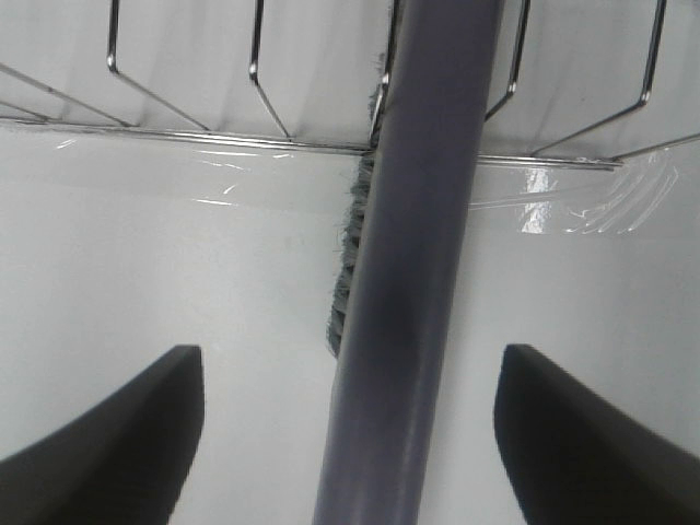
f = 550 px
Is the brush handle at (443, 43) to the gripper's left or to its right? right
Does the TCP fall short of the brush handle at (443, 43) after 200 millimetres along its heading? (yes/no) no
